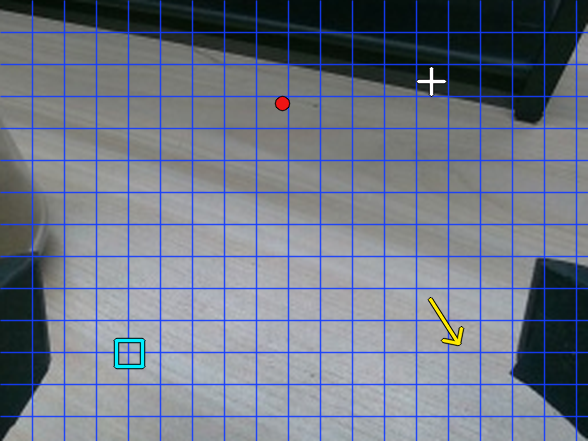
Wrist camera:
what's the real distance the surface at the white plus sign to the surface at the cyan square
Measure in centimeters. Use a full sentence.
The Euclidean distance from the surface at the white plus sign to the surface at the cyan square measures 22.7 cm.
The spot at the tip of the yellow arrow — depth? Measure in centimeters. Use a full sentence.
The depth of the spot at the tip of the yellow arrow is 18.0 cm.
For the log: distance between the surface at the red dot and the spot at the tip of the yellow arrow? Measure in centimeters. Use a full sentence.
The distance from the surface at the red dot to the spot at the tip of the yellow arrow is 16.9 cm.
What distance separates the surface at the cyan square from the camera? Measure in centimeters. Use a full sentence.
The camera sees the surface at the cyan square at a depth of 16.9 cm.
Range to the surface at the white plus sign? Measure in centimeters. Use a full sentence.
The camera's distance to the surface at the white plus sign comes out to 29.9 cm.
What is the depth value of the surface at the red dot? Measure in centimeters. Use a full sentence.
From the lens, the surface at the red dot is about 29.0 cm away.
